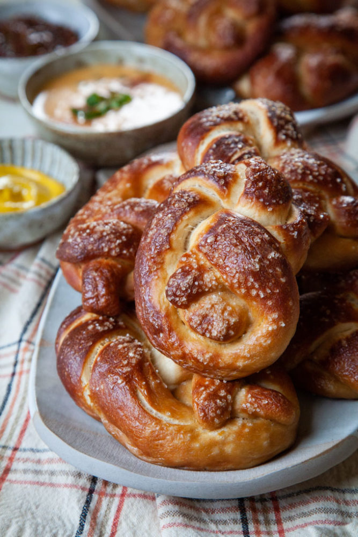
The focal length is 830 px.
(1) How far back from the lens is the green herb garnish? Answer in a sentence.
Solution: From the viewpoint of this photo, the green herb garnish is 57.7 centimetres away.
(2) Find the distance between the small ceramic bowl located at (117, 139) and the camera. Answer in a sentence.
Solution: The z-distance from the camera to the small ceramic bowl located at (117, 139) is 53.5 centimetres.
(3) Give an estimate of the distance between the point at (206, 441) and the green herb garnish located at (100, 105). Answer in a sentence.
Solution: From the point at (206, 441) to the green herb garnish located at (100, 105) it is 28.8 centimetres.
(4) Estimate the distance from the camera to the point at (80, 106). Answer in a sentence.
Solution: The camera is separated from the point at (80, 106) by 58.5 centimetres.
